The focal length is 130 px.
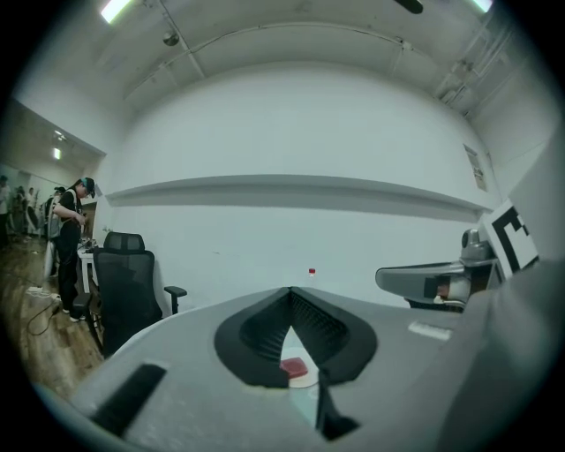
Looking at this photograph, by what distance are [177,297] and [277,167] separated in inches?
42.11

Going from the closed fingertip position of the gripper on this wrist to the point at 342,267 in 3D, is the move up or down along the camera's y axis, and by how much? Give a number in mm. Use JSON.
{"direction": "down", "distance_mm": 221}

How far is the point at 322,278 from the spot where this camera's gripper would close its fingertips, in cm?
79.4

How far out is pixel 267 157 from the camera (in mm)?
774

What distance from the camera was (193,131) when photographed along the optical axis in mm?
875

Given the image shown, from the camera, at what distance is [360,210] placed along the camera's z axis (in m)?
0.85

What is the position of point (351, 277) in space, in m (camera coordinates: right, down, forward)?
(0.442, 0.347, 0.794)

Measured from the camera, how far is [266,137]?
798 millimetres

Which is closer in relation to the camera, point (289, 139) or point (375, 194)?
point (289, 139)

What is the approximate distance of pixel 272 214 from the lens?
0.89 meters

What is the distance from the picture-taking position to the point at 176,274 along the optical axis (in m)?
0.89

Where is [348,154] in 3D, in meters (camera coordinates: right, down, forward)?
(0.401, -0.445, 0.740)

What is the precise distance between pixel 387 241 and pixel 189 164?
155.5 cm

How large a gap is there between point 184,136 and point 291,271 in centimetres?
142.2

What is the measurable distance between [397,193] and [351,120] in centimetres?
65.1

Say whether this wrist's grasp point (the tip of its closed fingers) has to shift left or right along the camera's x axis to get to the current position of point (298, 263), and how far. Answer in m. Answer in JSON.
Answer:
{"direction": "right", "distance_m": 0.082}

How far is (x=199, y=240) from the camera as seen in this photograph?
0.91 meters

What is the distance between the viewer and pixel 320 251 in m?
0.84

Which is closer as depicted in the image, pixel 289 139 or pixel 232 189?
pixel 289 139

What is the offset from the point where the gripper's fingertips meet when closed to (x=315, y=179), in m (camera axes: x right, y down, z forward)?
(0.184, -0.337, 0.684)

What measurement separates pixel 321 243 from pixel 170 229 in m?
1.23

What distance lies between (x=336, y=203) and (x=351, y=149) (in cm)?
37.3

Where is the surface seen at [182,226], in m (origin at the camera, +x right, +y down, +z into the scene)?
(-0.841, 0.011, 0.939)

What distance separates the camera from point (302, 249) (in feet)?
2.78

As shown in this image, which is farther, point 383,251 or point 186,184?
point 186,184
